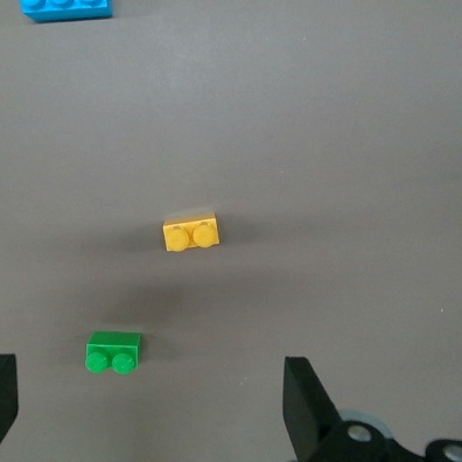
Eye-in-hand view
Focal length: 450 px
(1) For a person facing the camera, which one is on their right, the green two-stud brick @ column 116, row 350 or the yellow block @ column 191, row 231?
Solution: The green two-stud brick.
(2) Were this image turned on its side counterclockwise, would the green two-stud brick @ column 116, row 350 be shown above or below the yellow block @ column 191, row 231?
Solution: Below.
(3) Trimming the image upward from its lower edge, which of the green two-stud brick @ column 116, row 350 or the yellow block @ column 191, row 231 is the last to be trimmed off?
Solution: The yellow block.
